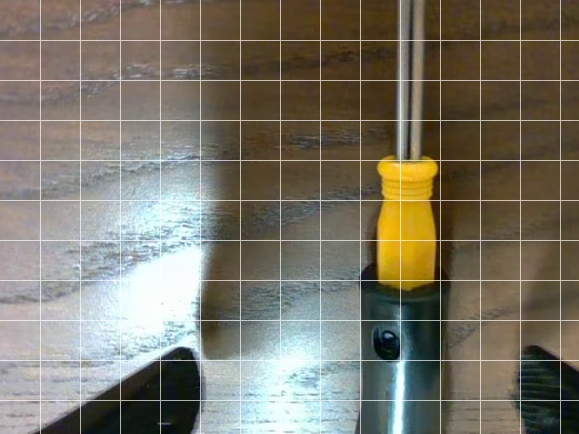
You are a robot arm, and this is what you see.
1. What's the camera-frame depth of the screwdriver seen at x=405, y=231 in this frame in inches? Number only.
3.0
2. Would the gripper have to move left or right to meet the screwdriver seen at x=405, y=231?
right
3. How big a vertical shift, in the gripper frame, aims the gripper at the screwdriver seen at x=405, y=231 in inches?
1.6 up
